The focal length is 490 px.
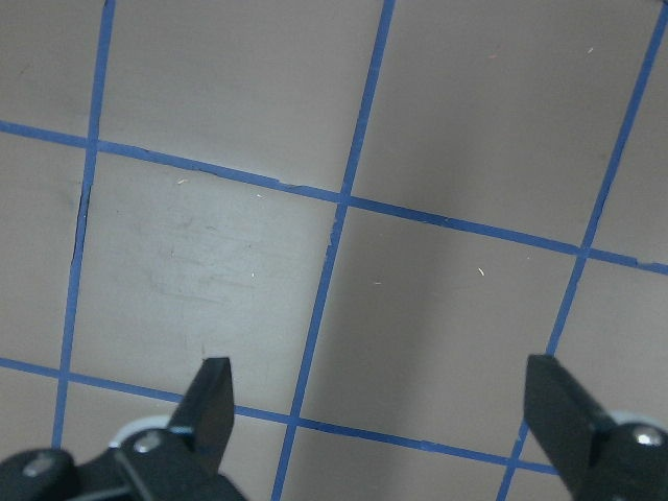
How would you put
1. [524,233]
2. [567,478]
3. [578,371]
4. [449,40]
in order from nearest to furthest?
[567,478], [449,40], [524,233], [578,371]

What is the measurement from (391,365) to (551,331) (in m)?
0.164

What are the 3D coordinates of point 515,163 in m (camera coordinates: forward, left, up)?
(0.456, -0.161, 0.080)

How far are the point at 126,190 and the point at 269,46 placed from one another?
189 mm

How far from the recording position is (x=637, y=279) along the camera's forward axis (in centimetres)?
48.0

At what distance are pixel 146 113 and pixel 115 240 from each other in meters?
0.125

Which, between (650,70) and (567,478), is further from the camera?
(650,70)

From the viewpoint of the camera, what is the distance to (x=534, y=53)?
0.435 metres

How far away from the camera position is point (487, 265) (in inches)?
18.77

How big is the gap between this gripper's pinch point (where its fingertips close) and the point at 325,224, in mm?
317

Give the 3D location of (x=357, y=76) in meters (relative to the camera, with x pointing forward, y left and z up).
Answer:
(0.440, -0.014, 0.155)

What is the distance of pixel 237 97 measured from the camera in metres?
0.443

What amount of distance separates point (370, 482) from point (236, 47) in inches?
18.11

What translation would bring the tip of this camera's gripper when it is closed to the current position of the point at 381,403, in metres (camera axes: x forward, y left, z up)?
(0.350, -0.029, -0.122)

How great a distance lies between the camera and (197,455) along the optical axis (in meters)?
0.109

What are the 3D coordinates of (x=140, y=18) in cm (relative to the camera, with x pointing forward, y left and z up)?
(42.9, 17.8, 20.3)

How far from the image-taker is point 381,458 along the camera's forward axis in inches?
20.57

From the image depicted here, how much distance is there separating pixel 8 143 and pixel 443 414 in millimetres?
500

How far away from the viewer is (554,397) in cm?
12.3

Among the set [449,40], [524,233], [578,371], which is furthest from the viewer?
[578,371]

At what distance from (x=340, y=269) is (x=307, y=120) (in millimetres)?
145

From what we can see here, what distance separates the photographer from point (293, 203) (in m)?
0.464

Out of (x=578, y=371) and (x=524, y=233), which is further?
(x=578, y=371)

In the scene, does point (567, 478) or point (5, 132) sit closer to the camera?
point (567, 478)

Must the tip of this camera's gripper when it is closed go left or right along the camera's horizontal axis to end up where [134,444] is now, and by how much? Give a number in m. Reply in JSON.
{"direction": "left", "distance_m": 0.053}

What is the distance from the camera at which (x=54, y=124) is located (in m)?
0.448

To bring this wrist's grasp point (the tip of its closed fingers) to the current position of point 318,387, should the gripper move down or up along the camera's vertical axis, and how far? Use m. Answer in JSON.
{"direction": "down", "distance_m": 0.105}
